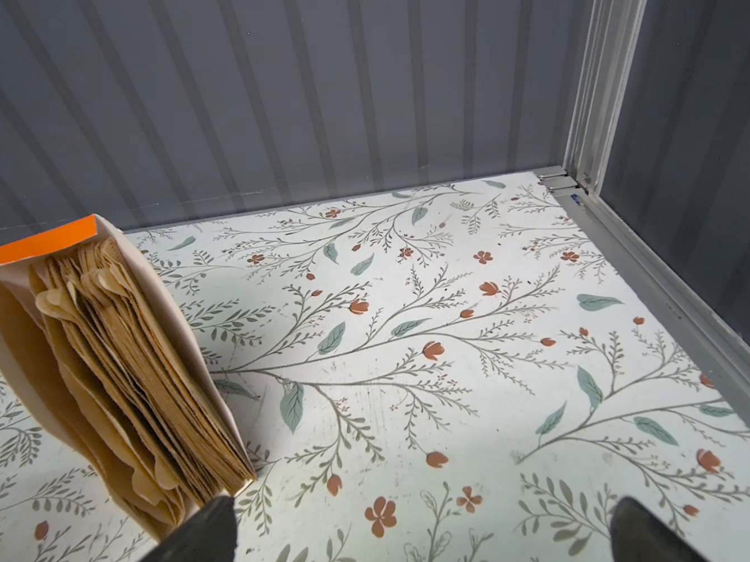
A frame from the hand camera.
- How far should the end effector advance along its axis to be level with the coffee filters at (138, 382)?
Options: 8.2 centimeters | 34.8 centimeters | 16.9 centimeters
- 8.2 centimeters
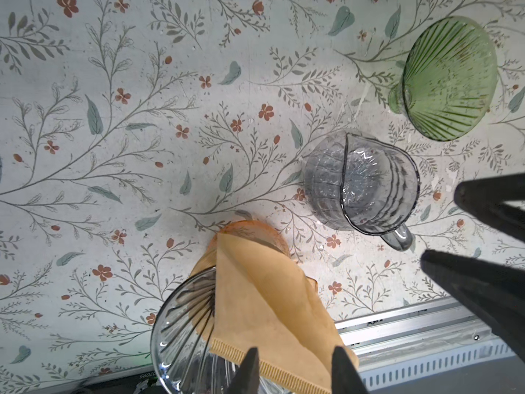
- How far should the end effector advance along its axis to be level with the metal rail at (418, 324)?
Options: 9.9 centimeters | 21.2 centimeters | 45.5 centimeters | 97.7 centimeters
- 21.2 centimeters
